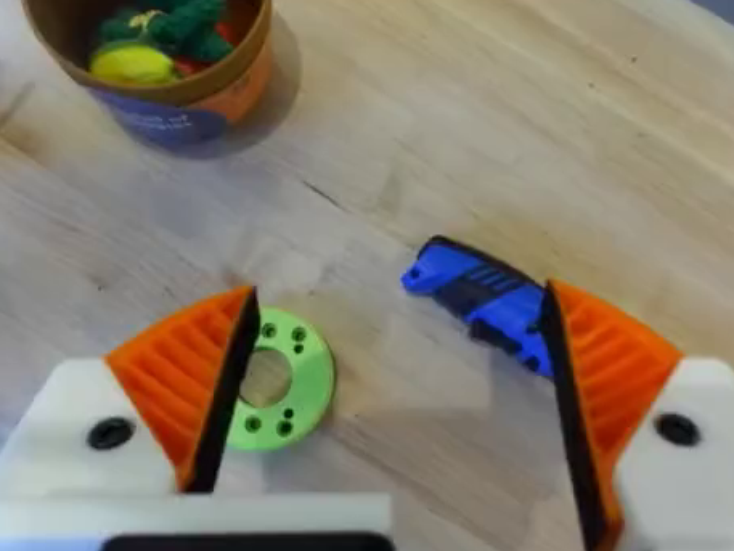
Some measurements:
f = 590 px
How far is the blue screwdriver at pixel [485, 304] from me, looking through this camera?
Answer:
Approximately 14.6 inches.
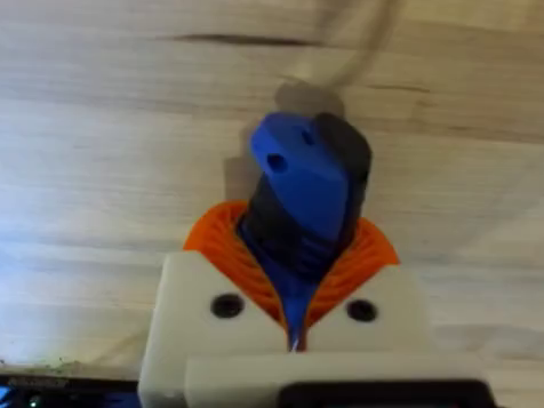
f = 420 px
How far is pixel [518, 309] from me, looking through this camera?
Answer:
Approximately 10.6 inches.
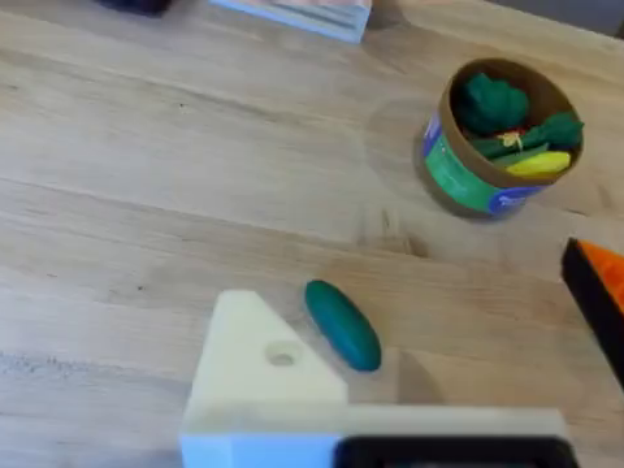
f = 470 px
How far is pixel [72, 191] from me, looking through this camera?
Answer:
Approximately 16.9 inches.
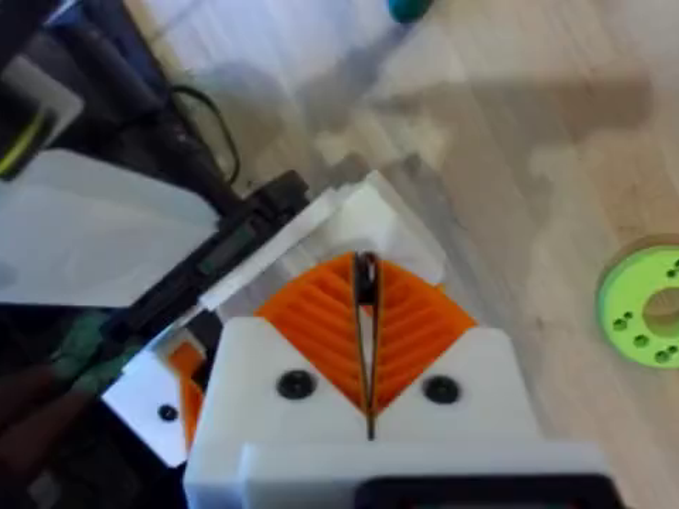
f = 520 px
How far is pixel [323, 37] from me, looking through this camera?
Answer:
Approximately 14.4 inches.
